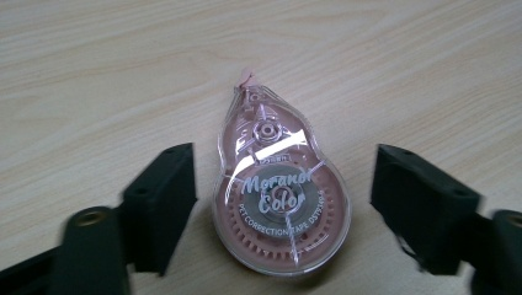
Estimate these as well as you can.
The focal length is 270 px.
Question: the pink correction tape dispenser broader than 2 centimetres
(Y/N)
Answer: Y

Question: How far does the pink correction tape dispenser extend at its longest?
Answer: I'd put the pink correction tape dispenser at 6.2 centimetres.

Question: How far is the pink correction tape dispenser from me, looking through this camera?
Answer: 8.0 centimetres or so.

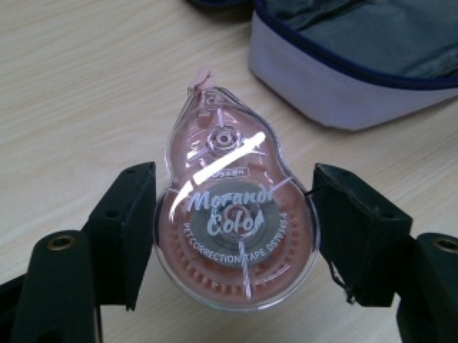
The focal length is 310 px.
Question: How far is the pink correction tape dispenser from me, looking through this camera?
Answer: 7.5 centimetres or so.

